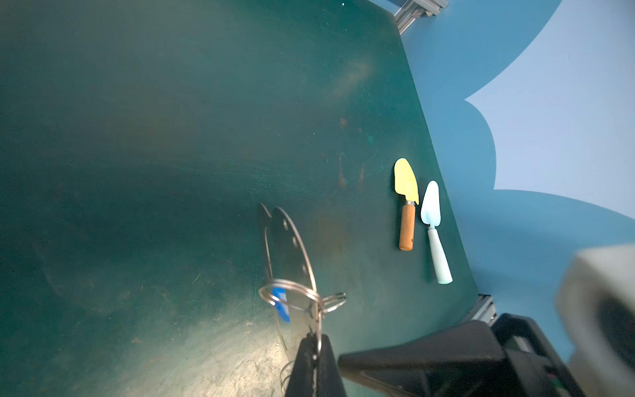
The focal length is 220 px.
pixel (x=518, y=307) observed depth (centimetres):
52.0
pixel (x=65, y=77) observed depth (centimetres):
20.1
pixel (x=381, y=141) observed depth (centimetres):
43.8
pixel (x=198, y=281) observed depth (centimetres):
22.7
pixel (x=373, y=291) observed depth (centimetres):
35.3
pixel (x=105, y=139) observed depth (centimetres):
20.8
